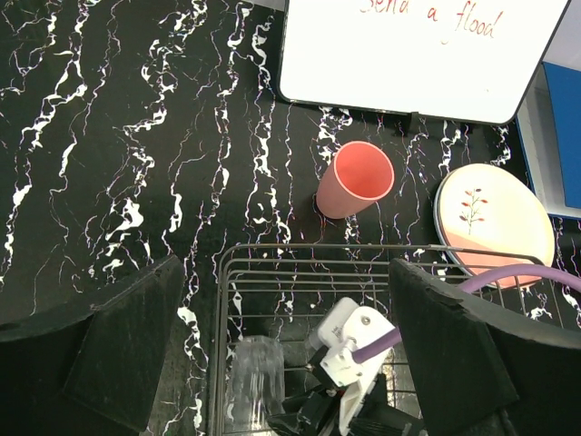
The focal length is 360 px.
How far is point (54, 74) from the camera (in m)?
0.47
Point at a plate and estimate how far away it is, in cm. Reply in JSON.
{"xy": [485, 211], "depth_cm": 56.6}
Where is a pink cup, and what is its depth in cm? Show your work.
Location: (359, 176)
Endpoints: (322, 212), (382, 152)
Apparent span = √((382 − 322)² + (212 − 152)²) = 85 px
Physical span ≈ 11.4 cm
Depth = focal length × physical span / apparent span = 360 × 11.4 / 85 = 48.3 cm
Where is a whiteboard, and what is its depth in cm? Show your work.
Location: (457, 59)
Endpoints: (280, 61), (538, 61)
Apparent span = 538 − 280 = 258 px
Physical span ≈ 41.2 cm
Depth = focal length × physical span / apparent span = 360 × 41.2 / 258 = 57.5 cm
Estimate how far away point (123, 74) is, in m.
0.50
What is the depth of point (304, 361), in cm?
43.4
